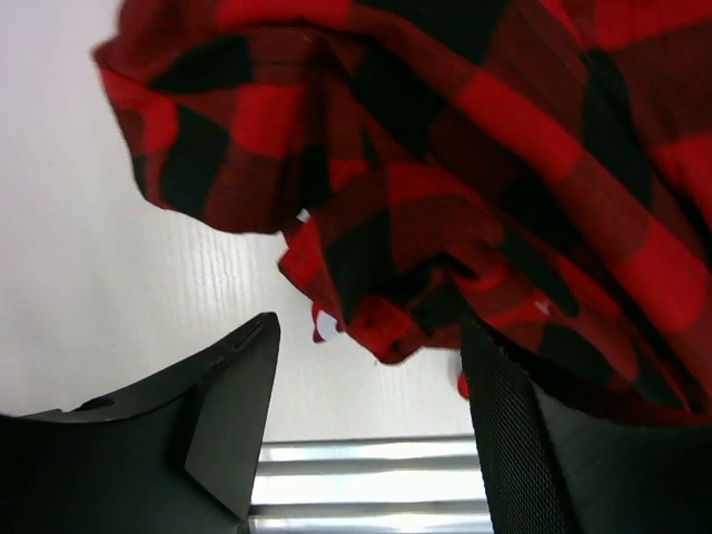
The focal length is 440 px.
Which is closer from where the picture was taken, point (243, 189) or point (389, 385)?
point (243, 189)

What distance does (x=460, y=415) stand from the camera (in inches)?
9.93

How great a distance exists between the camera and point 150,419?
0.216 feet

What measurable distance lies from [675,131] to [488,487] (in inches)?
5.28

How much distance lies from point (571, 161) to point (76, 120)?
0.256 metres

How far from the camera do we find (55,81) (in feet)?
0.786

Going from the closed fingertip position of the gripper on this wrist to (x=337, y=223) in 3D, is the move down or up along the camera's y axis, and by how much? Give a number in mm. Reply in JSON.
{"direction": "up", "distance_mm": 36}

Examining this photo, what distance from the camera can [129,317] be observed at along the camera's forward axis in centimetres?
25.9

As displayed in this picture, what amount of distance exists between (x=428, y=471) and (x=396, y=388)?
0.183ft

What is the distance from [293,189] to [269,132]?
0.027 metres

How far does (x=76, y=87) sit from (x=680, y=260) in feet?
0.987

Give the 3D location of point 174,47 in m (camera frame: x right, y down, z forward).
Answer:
(-0.056, -0.066, 0.129)

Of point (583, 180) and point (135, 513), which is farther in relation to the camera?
point (583, 180)

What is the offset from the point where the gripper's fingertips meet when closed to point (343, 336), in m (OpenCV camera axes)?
(-0.012, 0.020, 0.101)

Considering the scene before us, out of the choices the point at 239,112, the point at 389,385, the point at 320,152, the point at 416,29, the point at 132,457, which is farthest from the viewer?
the point at 389,385

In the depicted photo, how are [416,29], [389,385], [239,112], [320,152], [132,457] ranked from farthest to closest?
1. [389,385]
2. [320,152]
3. [239,112]
4. [416,29]
5. [132,457]

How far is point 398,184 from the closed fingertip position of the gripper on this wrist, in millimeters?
50

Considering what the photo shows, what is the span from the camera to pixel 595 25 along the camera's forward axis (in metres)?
0.150

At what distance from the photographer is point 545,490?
0.247ft

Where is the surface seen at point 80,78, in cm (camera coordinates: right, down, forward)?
(-15.6, -10.5, 23.8)

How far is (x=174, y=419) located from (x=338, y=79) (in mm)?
114

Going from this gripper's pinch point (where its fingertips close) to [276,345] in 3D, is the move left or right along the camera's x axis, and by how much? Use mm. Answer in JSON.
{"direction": "left", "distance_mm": 30}

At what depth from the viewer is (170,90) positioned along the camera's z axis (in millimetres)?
142

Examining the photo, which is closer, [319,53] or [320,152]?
[319,53]

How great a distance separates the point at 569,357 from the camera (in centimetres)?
18.4

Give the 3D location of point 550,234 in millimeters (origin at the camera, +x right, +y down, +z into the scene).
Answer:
(68, -12, 156)

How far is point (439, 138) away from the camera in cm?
14.9
